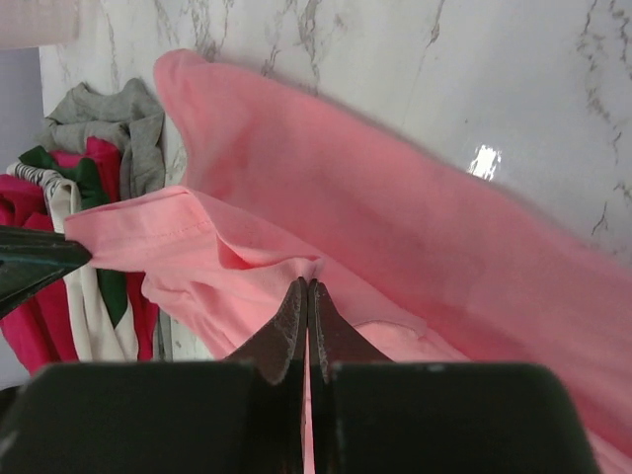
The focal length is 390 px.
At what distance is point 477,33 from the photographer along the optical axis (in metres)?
0.144

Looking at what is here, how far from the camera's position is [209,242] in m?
0.195

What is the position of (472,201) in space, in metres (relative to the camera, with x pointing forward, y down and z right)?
(0.152, -0.014, 0.062)

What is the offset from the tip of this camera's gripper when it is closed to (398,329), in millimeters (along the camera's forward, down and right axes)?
(25, 21, 40)

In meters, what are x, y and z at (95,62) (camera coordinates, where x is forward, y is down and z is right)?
(0.398, -0.183, -0.228)

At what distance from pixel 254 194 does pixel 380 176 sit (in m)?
0.087

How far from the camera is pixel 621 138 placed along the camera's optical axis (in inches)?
4.74

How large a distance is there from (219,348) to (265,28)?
0.775ft

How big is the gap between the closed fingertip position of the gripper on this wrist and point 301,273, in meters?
0.009

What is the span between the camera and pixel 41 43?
39.7 centimetres

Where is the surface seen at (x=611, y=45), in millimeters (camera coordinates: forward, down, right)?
(119, -60, 92)

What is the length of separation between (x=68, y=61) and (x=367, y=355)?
1.741ft

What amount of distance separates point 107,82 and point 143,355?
274 mm

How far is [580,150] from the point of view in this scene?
0.128 meters

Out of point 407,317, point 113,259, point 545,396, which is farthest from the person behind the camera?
point 113,259

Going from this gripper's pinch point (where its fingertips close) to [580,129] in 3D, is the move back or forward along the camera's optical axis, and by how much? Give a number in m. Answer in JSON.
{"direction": "back", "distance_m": 0.022}

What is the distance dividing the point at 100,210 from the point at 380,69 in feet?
0.516

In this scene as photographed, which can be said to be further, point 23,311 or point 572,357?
point 23,311

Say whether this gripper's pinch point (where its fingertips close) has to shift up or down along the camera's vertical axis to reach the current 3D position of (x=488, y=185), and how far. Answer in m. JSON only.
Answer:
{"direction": "up", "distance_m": 0.041}

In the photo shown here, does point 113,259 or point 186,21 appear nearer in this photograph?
point 113,259

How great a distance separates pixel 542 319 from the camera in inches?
5.58

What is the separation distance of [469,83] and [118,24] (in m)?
0.339

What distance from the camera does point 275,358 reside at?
7.8 cm

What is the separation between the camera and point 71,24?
40.8 cm

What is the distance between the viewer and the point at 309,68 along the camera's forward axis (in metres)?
0.203

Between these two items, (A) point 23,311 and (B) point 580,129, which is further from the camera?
(A) point 23,311

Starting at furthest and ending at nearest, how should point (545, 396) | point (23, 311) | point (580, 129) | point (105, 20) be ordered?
1. point (105, 20)
2. point (23, 311)
3. point (580, 129)
4. point (545, 396)
